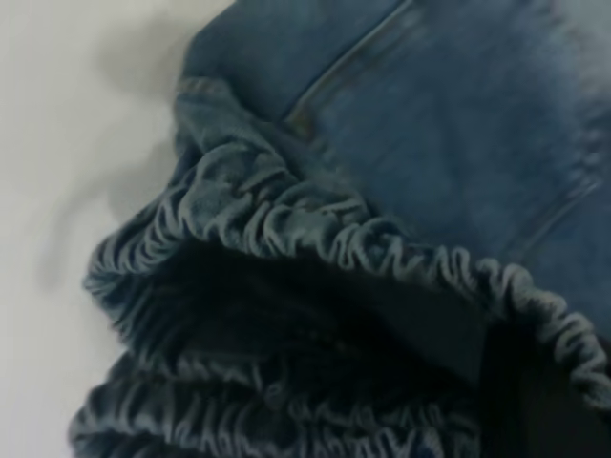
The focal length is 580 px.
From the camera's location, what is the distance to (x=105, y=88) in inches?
9.14

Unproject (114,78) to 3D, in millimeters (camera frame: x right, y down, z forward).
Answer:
(-78, -62, 232)

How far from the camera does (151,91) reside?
23.4 cm

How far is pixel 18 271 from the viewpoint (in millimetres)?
230

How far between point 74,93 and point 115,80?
0.016 metres

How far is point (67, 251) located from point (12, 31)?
87 mm

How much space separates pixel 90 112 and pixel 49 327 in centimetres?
8.7

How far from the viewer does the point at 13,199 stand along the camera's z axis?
9.00 inches

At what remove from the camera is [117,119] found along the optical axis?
0.765 ft

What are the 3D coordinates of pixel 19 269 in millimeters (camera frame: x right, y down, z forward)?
(-114, 13, 230)

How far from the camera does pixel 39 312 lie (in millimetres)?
232

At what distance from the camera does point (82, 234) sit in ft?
0.766

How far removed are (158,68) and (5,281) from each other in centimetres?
10.3

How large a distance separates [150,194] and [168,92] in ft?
0.136

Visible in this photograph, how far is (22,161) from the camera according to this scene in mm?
228

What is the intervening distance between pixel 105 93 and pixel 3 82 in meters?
0.037

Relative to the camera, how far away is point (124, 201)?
235mm

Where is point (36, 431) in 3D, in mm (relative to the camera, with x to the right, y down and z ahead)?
(-108, 77, 233)
